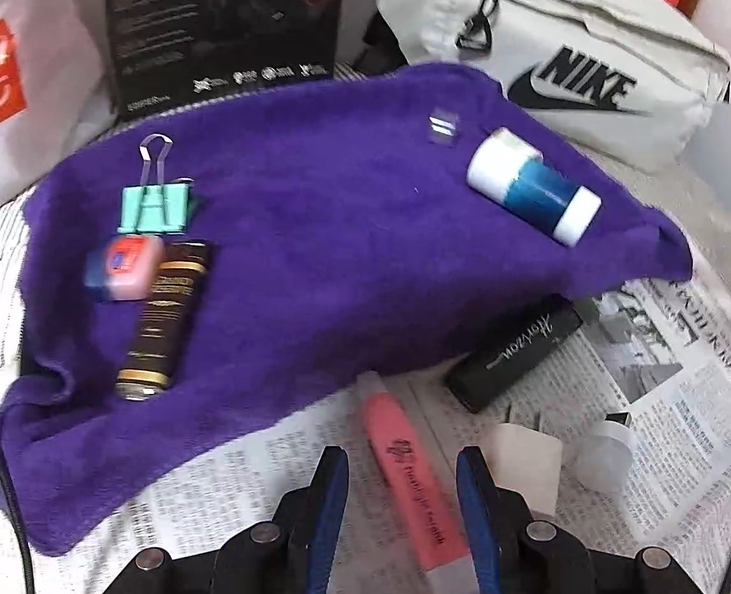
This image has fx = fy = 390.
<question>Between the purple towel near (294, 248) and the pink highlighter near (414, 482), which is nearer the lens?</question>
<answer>pink highlighter</answer>
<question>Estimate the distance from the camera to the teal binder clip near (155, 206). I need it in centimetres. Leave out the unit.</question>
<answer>19</answer>
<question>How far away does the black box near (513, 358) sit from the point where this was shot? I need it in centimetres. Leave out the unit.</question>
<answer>15</answer>
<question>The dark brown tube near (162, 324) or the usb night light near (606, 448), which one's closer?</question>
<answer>usb night light</answer>
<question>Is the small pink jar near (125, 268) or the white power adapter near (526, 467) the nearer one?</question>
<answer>white power adapter</answer>
